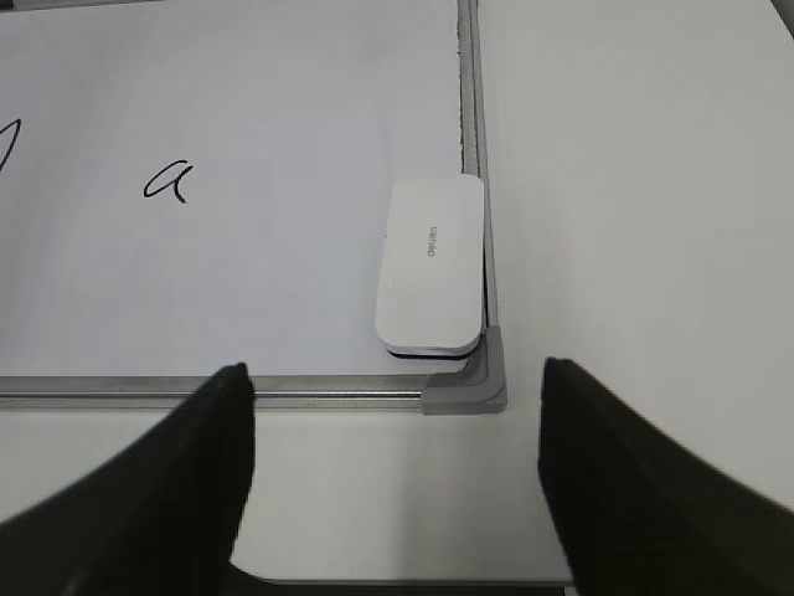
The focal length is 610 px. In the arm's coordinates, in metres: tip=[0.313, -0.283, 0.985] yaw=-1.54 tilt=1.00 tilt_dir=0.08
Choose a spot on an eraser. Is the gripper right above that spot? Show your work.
Eraser: pixel (431, 263)
Spot straight below the gripper: (418, 563)
Offset right in the picture ~ 0.014 m
Offset up in the picture ~ 0.170 m
Picture right, in the arm's axes = (cos(yaw), sin(yaw)) = (cos(-1.54), sin(-1.54)) = (0.031, -1.000)
Picture up, in the arm's axes = (-sin(yaw), cos(yaw)) = (1.000, 0.031)
Move = offset right * picture right + offset up * picture up = 0.014 * (0.031, -1.000) + 0.170 * (1.000, 0.031) = (0.170, -0.009) m
New position = tip + move = (0.313, -0.283) + (0.170, -0.009) = (0.483, -0.292) m
Length of the move = sqrt(0.170**2 + (-0.009)**2) = 0.170 m
Lined up (within 0.02 m)? 0.170 >= 0.02, so no
